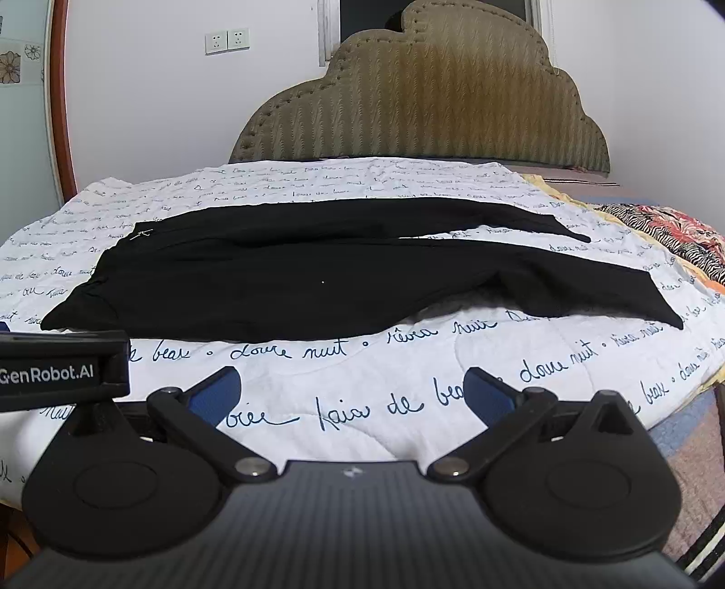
Given pixel column 71, row 319 and pixel column 301, row 401, the farther one from the lens is pixel column 71, row 319.
Of pixel column 416, row 233 and pixel column 505, row 142, the one with the larger depth is pixel column 505, row 142.
Looking through the camera, pixel column 471, row 388 is about 13 cm away.
Of the two, pixel column 294, row 55 and pixel column 630, row 162, the one nearest the camera is pixel column 294, row 55.
Pixel column 416, row 233 lies at a distance from pixel column 71, row 319 of about 45 cm.
